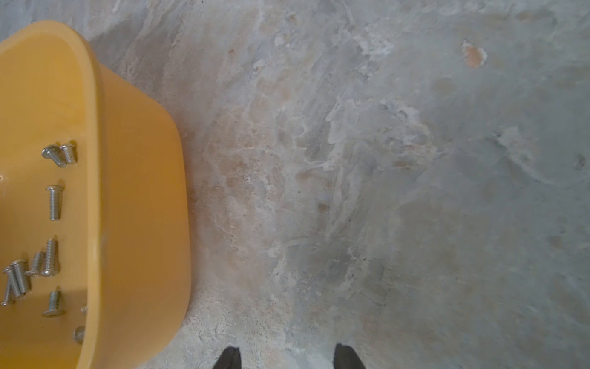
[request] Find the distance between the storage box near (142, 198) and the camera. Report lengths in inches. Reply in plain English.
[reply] It's 4.8 in away.
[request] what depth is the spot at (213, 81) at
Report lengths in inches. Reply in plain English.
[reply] The depth is 6.9 in.
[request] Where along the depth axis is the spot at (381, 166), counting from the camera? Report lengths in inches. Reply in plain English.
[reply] 5.2 in from the camera.
